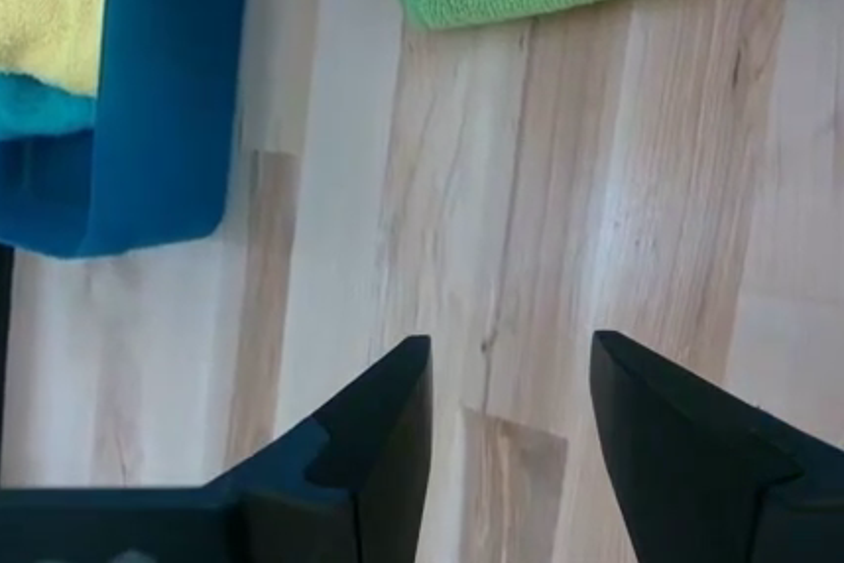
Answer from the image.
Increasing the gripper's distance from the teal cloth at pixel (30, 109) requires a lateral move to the right.
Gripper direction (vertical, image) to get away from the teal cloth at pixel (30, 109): down.
